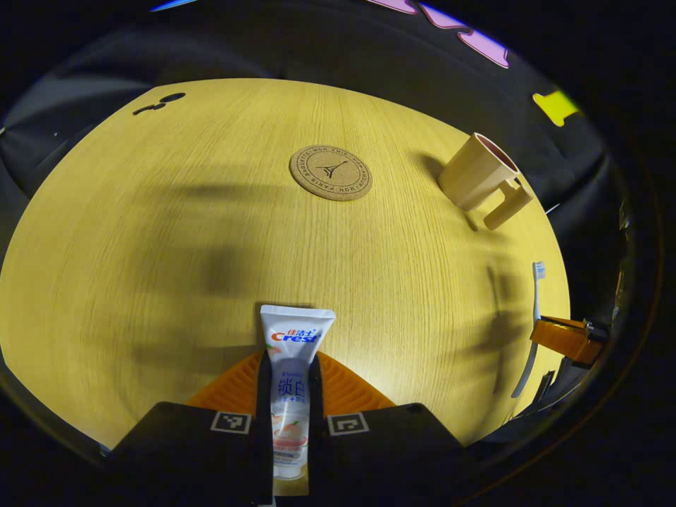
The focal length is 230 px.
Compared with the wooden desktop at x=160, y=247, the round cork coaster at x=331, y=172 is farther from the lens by three inches.
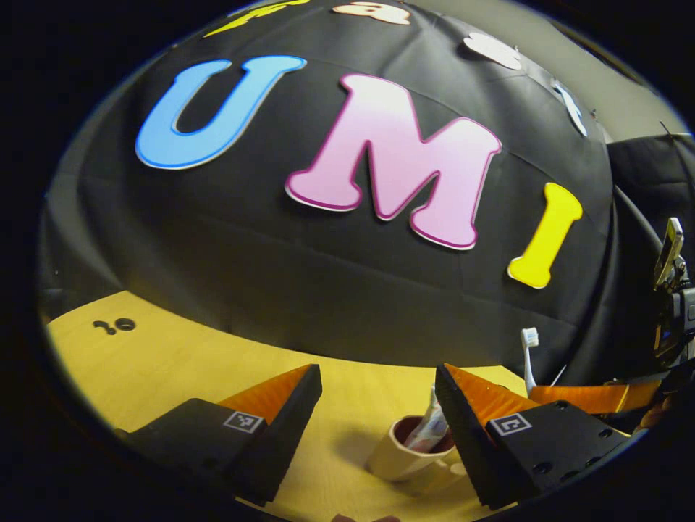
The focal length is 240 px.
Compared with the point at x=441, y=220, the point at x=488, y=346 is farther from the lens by four inches.
